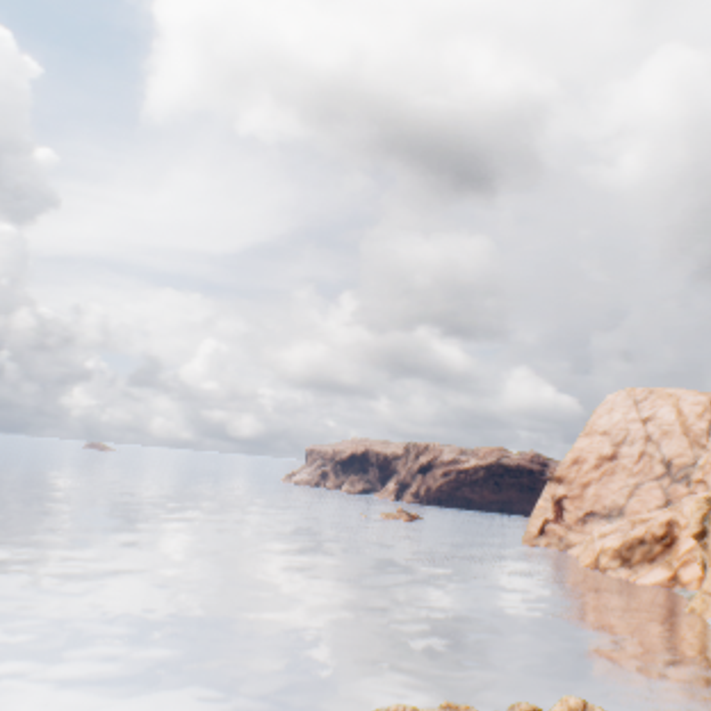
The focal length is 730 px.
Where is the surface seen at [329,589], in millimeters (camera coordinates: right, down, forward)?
(-2838, 21331, 71825)

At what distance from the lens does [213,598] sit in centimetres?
6312

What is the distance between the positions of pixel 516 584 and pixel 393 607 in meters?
23.2

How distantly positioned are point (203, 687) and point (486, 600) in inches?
1528

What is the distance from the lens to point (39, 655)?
144 ft

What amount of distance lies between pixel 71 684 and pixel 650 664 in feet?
130

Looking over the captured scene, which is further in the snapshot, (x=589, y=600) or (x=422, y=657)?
(x=589, y=600)

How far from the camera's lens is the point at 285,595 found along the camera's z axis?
219ft

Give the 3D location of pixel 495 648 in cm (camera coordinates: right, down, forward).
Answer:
(980, 2059, 5646)

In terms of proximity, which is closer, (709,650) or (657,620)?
(709,650)

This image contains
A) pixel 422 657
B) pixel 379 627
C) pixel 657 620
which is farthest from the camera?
pixel 657 620

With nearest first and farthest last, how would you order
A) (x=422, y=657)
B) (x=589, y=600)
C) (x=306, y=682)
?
(x=306, y=682) < (x=422, y=657) < (x=589, y=600)

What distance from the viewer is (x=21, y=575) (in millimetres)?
64094

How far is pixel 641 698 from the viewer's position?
4810 centimetres

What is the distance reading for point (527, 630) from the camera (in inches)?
2492

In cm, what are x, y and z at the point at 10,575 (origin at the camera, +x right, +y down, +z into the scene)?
(-2986, 1838, 6365)

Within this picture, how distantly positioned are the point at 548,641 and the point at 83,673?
35.1m

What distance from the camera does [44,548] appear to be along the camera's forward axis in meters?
78.3

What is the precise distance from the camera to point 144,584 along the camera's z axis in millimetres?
65507

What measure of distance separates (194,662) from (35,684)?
9.68 meters

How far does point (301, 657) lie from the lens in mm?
48998

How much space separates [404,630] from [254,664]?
52.4ft

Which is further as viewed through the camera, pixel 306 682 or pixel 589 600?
pixel 589 600
